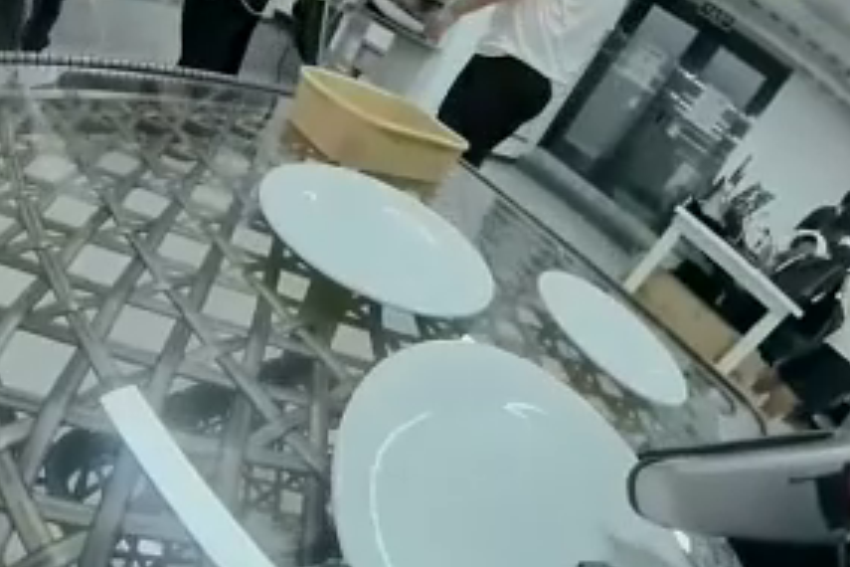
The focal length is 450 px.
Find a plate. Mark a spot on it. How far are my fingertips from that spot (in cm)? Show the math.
Where the fingertips would meet: at (499, 553), depth ≈ 11.0 cm
Plate: at (347, 222), depth ≈ 28.4 cm
Ahead = object depth - fingertip depth = 28.4 - 11.0 = 17.4 cm
Right of the fingertips ≈ -8.7 cm
Down from the fingertips ≈ -13.4 cm
Distance = sqrt(ahead^2 + right^2 + down^2) = sqrt(17.4^2 + (-8.7)^2 + (-13.4)^2) = 23.6 cm
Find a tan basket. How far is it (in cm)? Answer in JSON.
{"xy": [362, 126], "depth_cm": 33.4}
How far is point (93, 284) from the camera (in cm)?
15.4
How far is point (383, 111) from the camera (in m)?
0.460
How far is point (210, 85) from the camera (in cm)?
33.5
